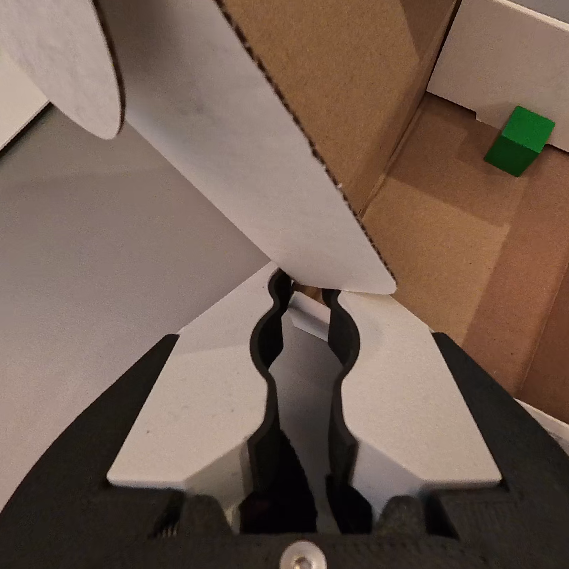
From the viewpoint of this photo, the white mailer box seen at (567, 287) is 17 cm away.
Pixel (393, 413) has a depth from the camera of 7 cm.
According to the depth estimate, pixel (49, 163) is 21 cm from the camera.
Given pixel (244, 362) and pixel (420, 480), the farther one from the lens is pixel (244, 362).
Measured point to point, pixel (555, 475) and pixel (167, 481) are 6 cm apart.
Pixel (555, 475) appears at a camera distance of 6 cm.
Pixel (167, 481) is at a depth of 6 cm.
